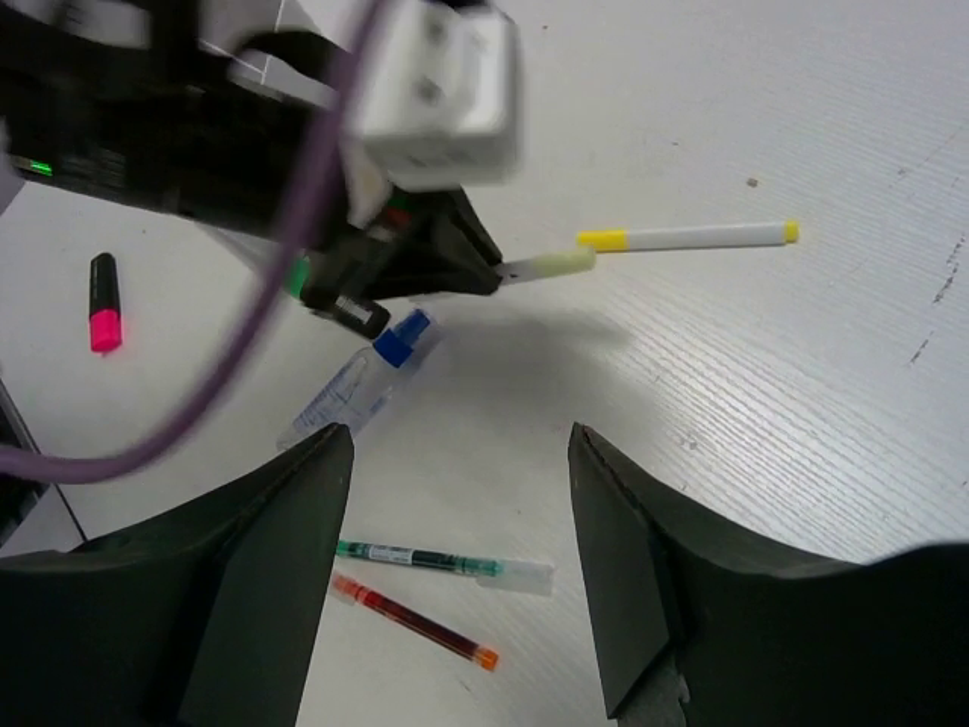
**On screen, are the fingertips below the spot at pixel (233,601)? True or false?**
False

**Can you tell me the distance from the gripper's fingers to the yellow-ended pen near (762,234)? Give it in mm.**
257 millimeters

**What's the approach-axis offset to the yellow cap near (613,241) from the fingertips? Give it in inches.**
8.1 inches

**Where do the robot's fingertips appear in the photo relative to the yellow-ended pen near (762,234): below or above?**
Below

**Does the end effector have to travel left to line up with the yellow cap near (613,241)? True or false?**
False

